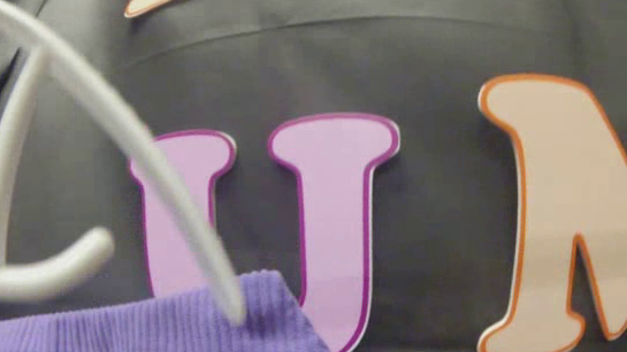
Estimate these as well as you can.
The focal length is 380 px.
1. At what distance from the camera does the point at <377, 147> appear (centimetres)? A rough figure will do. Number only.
32
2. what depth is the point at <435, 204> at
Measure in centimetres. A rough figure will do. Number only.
30
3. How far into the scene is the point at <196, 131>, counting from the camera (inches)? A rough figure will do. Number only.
15
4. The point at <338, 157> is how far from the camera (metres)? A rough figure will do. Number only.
0.33
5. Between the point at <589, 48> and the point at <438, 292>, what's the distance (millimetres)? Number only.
350
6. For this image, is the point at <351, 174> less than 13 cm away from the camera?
no
